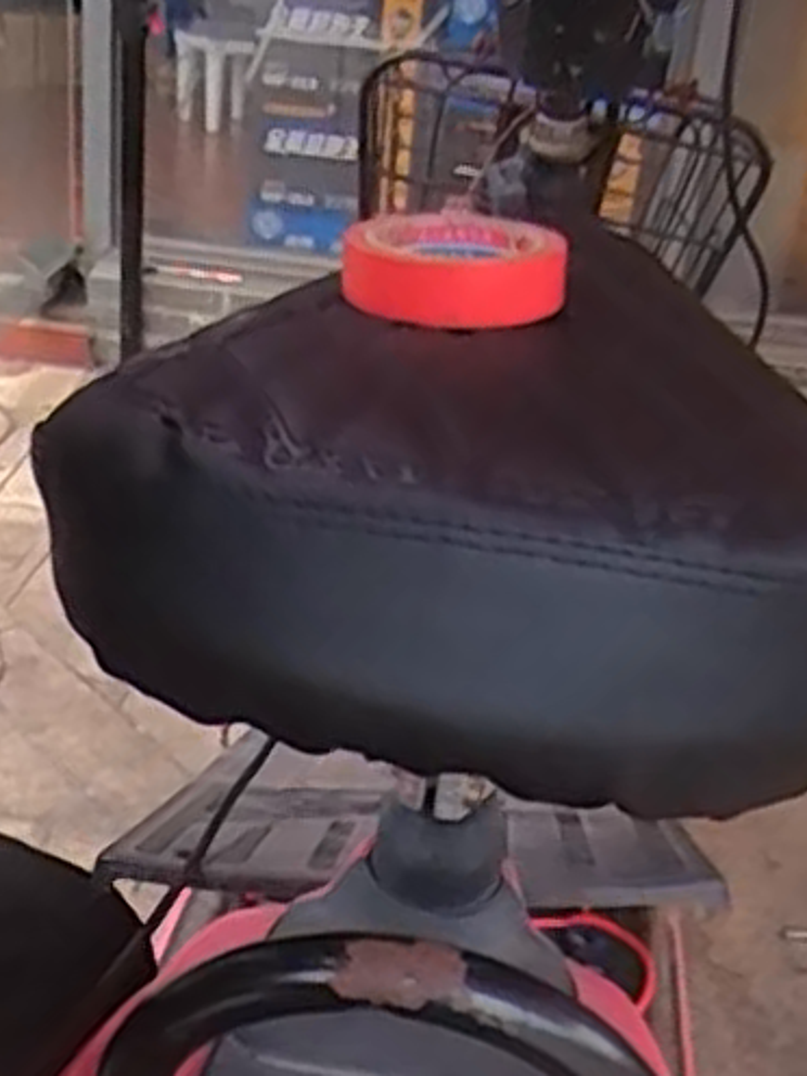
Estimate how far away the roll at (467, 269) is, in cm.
33.6
